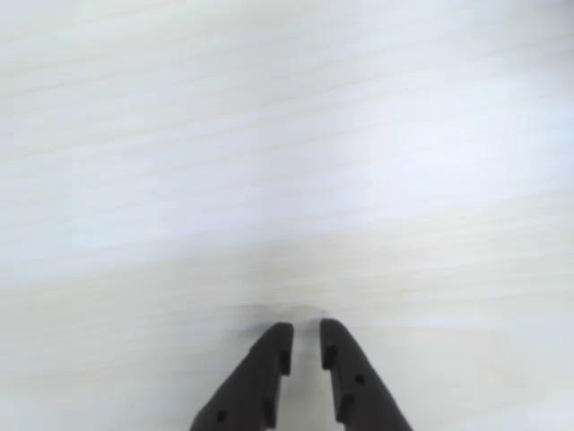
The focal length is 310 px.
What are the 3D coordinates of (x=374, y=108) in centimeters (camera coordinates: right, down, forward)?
(4.4, -5.0, 12.3)

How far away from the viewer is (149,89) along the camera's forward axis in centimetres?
13.2

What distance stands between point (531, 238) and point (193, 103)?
0.142 metres

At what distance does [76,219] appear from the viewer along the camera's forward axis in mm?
135

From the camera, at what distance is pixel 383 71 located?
0.122m

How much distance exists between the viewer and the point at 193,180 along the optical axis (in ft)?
0.427

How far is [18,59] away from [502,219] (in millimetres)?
215

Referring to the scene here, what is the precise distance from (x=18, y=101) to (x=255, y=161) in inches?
4.37

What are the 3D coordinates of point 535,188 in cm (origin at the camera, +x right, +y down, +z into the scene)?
(10.3, -1.8, 11.6)

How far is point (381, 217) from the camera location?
12.2 cm

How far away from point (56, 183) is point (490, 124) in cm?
17.8

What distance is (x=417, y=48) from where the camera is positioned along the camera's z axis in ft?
0.396

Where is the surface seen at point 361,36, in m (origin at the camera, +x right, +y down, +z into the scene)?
(0.039, -0.078, 0.123)

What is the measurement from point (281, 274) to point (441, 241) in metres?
0.063

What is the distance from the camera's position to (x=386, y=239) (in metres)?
0.122

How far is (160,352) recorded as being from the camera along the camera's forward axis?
131 millimetres

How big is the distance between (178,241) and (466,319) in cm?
11.7

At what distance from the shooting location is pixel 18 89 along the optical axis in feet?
0.455
